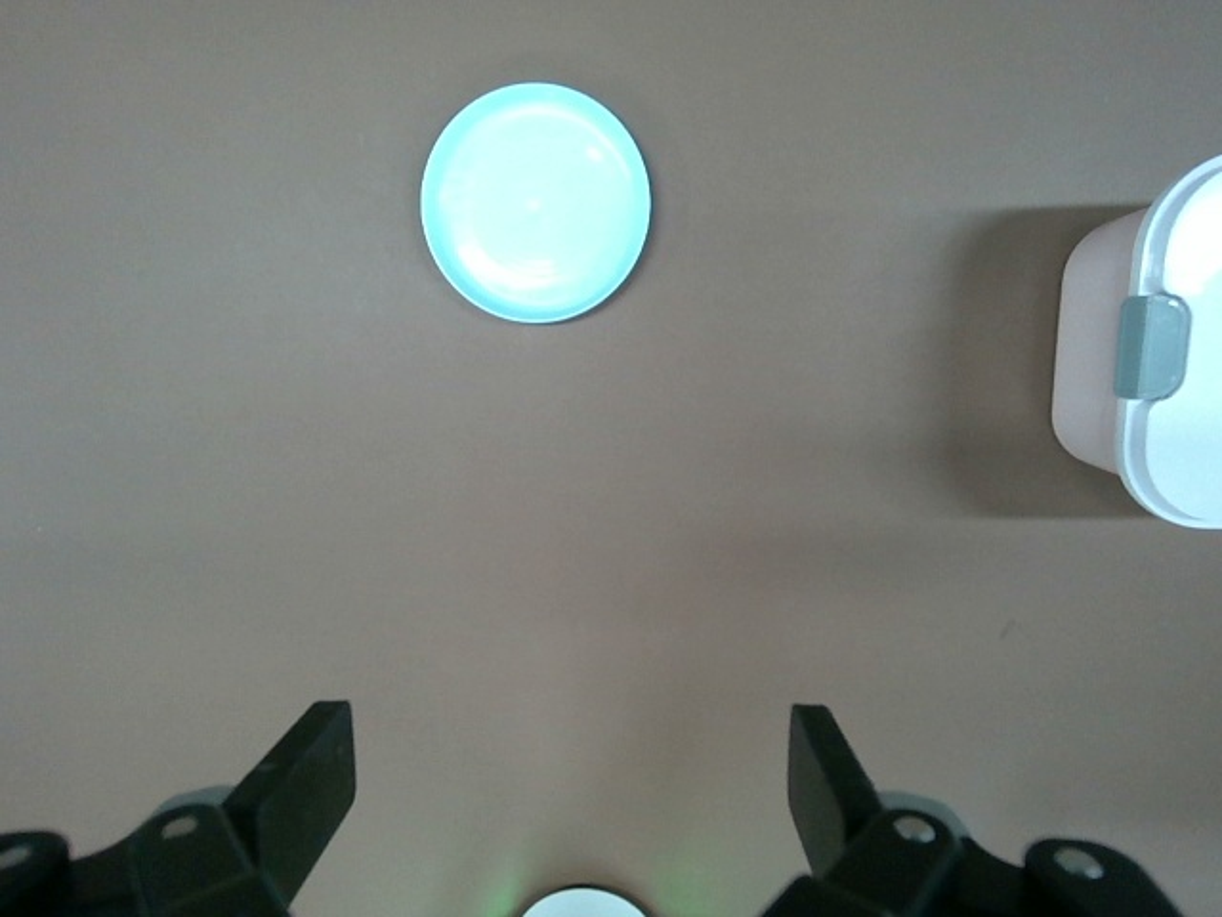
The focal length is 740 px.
Input: The blue plate: how wide?
A: 4 cm
B: 18 cm
C: 9 cm
D: 38 cm
Output: B
Input: Depth estimate for the blue plate, please.
A: 22 cm
B: 60 cm
C: 36 cm
D: 13 cm
Output: B
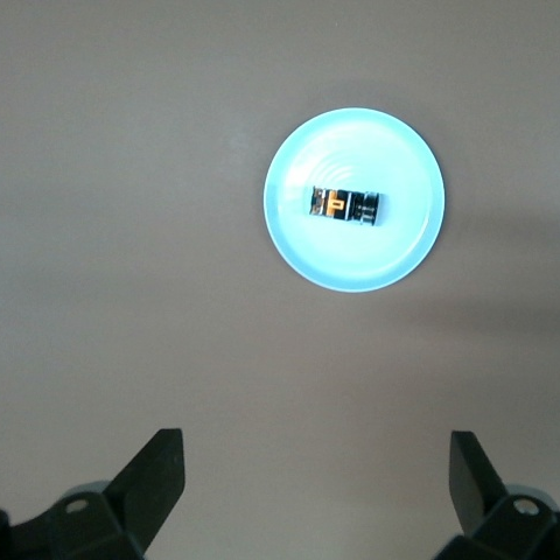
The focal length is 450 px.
Input: Depth estimate for the blue plate, please.
A: 97 cm
B: 46 cm
Output: B
